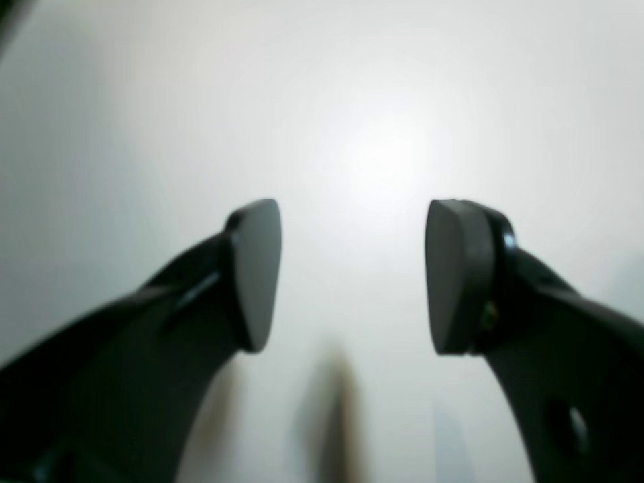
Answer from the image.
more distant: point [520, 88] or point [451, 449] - point [520, 88]
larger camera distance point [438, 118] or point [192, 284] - point [438, 118]
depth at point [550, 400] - 6.8 centimetres
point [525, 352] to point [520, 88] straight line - 22.7 centimetres
